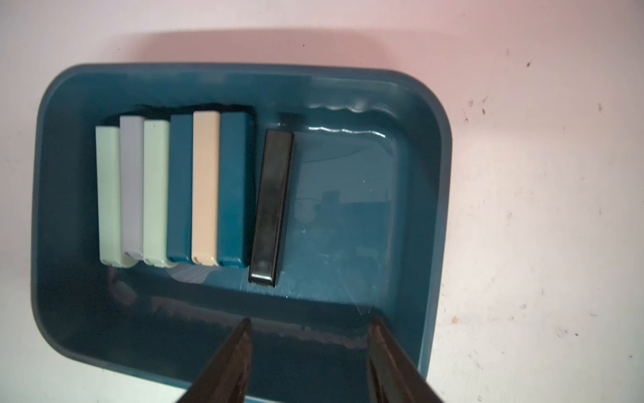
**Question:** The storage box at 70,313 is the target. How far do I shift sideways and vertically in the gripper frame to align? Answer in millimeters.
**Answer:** To center the storage box at 70,313 on the tool axis, the gripper moves 260 mm to the left and 119 mm down.

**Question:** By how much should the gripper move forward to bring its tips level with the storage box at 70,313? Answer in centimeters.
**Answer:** It's 10.0 cm.

